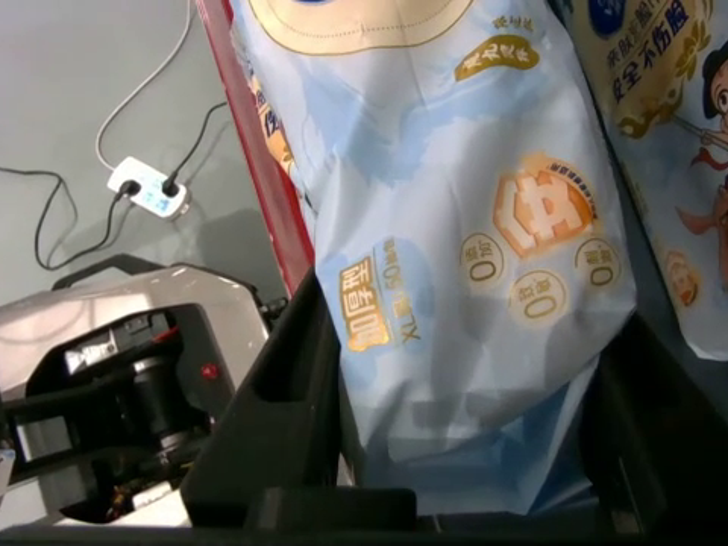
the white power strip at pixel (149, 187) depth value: 119.7 cm.
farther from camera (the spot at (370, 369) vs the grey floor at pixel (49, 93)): The grey floor at pixel (49, 93).
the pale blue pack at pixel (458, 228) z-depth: 8.3 cm.
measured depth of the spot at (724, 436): 7.0 cm.
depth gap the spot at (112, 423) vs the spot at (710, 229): 76.4 cm.
